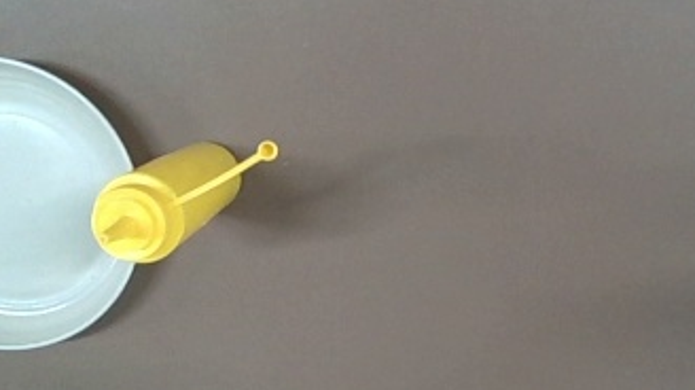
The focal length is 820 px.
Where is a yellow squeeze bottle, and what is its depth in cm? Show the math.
Location: (166, 198)
Edge pixels: (159, 160), (208, 218)
Size in pixels = sqrt((208 - 159)^2 + (218 - 160)^2) = 76 px
True size: about 4.1 cm
Depth = focal length * true size / size in pixels = 820 * 4.1 / 76 = 44.2 cm
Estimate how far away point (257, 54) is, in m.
0.541
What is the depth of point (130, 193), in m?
0.410
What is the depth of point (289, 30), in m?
0.537
